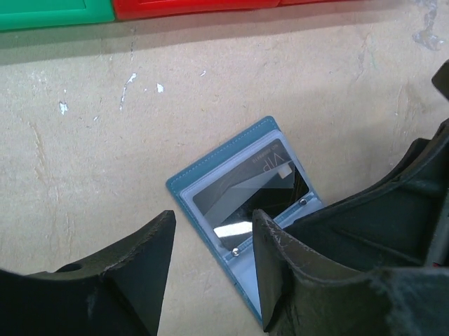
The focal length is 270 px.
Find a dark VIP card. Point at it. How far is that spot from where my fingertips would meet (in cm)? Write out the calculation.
Where the fingertips would meet: at (212, 216), depth ≈ 14.8 cm
Dark VIP card: at (267, 182), depth ≈ 22.7 cm
Forward = object depth - fingertip depth = 22.7 - 14.8 = 7.9 cm
Right of the fingertips ≈ 4.1 cm
Down from the fingertips ≈ -1.5 cm
Straight-line distance = √(forward² + right² + down²) = √(7.9² + 4.1² + (-1.5)²) = 9.0 cm
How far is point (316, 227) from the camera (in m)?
0.17
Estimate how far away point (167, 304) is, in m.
0.21
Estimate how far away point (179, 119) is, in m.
0.22
